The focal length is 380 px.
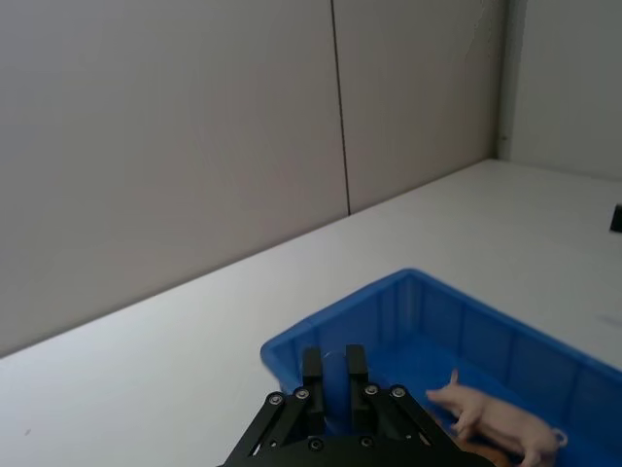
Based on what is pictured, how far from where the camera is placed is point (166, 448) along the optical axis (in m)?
0.301

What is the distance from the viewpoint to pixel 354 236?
60.9 cm

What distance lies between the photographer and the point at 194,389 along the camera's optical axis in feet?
1.161

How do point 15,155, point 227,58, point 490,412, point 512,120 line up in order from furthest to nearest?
point 512,120 > point 227,58 > point 15,155 > point 490,412

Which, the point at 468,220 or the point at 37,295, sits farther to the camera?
the point at 468,220

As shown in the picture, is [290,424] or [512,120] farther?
[512,120]

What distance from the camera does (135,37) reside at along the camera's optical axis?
16.34 inches

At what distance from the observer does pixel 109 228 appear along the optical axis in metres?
0.454

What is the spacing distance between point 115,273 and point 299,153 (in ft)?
1.004

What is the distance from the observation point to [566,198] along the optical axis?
653 mm

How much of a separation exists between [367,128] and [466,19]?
0.976 ft

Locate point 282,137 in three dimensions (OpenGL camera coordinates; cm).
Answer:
(-4.5, 13.2, -56.3)

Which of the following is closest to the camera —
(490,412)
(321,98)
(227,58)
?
(490,412)

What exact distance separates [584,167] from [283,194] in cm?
58.6

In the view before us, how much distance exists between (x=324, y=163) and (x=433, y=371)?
0.374 metres

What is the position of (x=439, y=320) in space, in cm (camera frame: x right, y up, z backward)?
(12.0, -8.7, -36.0)

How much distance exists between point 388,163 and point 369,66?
0.177 m

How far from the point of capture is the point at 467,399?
284 mm

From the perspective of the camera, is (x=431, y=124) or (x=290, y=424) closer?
(x=290, y=424)

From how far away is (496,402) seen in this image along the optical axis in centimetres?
27.9

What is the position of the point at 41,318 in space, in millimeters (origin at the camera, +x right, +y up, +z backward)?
(-313, -105, -437)

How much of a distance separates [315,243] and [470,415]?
14.18 inches

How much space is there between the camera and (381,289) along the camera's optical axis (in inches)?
13.98
